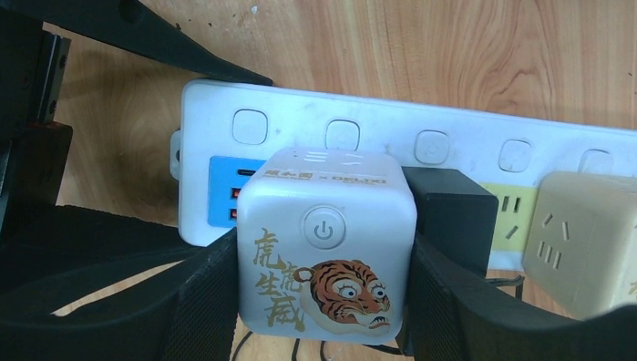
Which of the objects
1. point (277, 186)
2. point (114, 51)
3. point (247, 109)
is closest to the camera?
point (277, 186)

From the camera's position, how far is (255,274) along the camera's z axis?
12.8 cm

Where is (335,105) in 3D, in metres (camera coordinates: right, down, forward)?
(0.008, -0.033, 0.175)

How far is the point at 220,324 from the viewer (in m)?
0.12

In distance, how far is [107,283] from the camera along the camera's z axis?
158mm

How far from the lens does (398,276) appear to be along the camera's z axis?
0.12m

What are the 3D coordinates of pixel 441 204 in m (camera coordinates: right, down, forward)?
(0.044, 0.009, 0.138)

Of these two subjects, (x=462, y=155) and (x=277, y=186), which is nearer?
(x=277, y=186)

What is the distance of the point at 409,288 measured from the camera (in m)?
0.13

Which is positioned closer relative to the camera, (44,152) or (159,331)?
(159,331)

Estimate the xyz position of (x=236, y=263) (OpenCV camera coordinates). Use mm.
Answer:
(-27, 28, 133)

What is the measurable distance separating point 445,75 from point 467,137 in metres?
0.04

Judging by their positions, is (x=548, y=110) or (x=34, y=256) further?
(x=548, y=110)

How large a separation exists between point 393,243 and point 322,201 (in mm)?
26

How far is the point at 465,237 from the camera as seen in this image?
141 mm

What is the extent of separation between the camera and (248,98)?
174 mm

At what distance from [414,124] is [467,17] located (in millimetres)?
68

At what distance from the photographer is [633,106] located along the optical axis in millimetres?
208

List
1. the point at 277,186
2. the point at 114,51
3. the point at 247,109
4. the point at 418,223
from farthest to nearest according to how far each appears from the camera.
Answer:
the point at 114,51
the point at 247,109
the point at 418,223
the point at 277,186

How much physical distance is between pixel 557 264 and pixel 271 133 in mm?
139

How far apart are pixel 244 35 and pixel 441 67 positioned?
0.10 meters

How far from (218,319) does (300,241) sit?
0.03m

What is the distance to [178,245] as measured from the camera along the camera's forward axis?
185 millimetres
